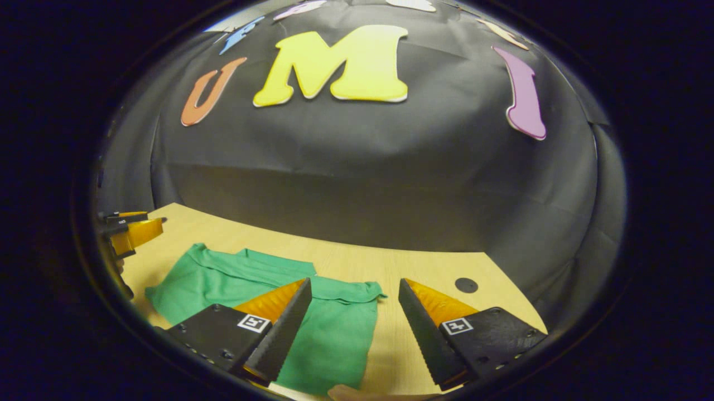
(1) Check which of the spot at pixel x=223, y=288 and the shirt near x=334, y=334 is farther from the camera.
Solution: spot at pixel x=223, y=288
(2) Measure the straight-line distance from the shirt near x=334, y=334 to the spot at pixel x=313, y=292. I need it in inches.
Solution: 3.5
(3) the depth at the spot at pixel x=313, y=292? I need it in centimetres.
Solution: 23.8
